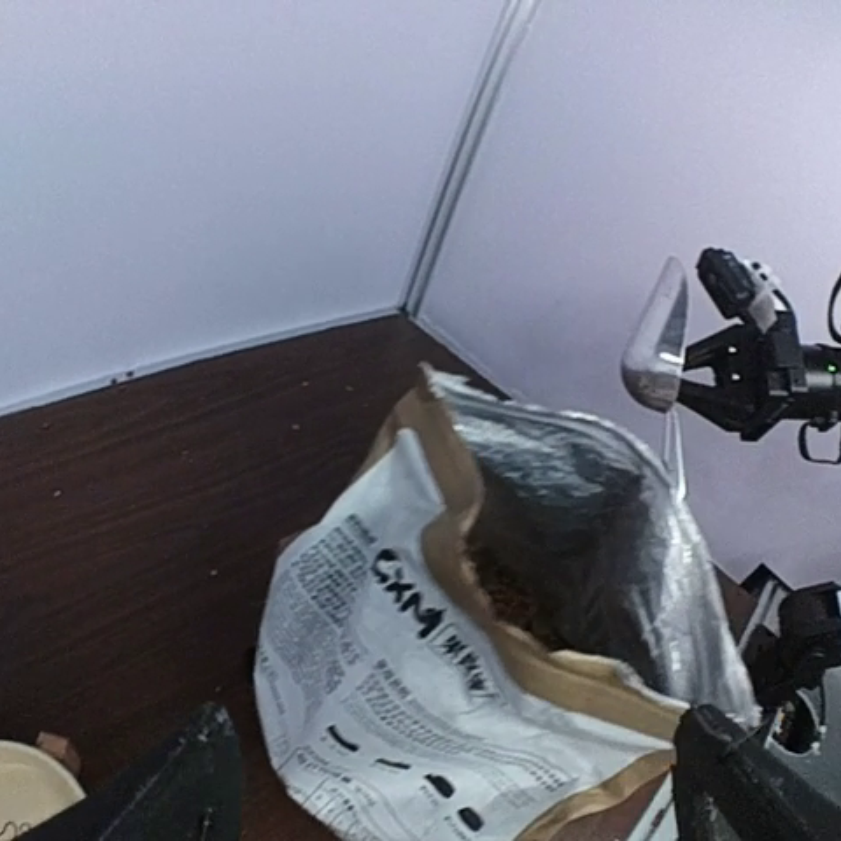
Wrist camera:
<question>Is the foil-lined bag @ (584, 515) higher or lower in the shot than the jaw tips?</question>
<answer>Higher.</answer>
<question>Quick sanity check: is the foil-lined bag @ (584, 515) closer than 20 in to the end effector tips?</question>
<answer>Yes.</answer>
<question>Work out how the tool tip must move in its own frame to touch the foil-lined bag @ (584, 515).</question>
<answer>2.7 in to the right, 3.2 in down and 8.2 in forward.</answer>
